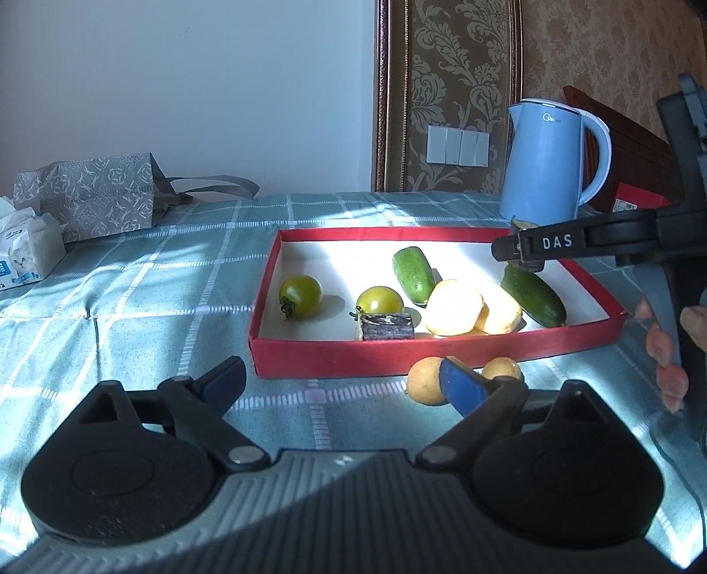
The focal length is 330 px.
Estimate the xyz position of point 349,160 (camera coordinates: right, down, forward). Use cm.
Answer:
(1.3, -27.1, 71.2)

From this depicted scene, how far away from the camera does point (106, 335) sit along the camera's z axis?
0.739ft

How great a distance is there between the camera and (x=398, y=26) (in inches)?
21.33

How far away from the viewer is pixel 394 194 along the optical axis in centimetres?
63.4

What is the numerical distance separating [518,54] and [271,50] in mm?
614

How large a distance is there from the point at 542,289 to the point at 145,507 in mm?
304

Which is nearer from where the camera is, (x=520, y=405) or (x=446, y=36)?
(x=520, y=405)

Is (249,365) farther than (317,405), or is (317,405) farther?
(249,365)

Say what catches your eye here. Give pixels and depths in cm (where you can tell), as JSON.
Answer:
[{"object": "blue kettle", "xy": [549, 163], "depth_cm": 45.0}, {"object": "red box", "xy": [635, 202]}, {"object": "tissue pack", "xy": [26, 247]}, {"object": "patterned paper bag", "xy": [92, 195], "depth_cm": 38.9}, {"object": "dark eggplant chunk", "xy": [387, 327], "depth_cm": 19.9}]

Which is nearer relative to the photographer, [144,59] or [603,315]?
[603,315]

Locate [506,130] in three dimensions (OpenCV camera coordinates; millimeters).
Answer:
(418, -387, 709)

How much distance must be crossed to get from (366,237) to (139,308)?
0.808ft

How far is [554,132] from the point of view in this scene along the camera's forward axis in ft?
1.388

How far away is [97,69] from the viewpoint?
0.490 metres

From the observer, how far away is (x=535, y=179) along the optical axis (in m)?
0.471

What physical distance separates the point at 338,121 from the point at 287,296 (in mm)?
557

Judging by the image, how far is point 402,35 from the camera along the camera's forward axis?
0.554 meters

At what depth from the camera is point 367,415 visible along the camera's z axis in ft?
0.597
